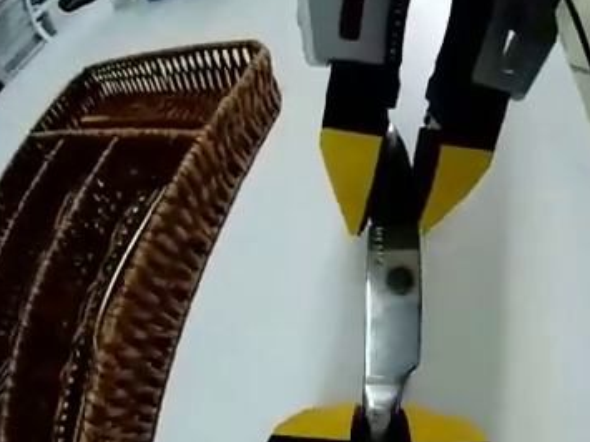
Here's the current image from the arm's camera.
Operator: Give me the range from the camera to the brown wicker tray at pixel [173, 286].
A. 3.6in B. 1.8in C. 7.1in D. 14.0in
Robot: C
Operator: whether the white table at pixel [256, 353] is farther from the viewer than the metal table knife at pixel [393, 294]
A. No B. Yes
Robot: B
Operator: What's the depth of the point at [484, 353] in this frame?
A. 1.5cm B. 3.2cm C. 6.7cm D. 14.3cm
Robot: D
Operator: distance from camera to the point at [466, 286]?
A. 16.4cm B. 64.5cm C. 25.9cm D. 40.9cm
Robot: A
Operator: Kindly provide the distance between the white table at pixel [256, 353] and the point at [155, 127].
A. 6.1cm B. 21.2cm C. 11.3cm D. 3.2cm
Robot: B
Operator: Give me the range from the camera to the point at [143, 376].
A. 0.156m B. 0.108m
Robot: A
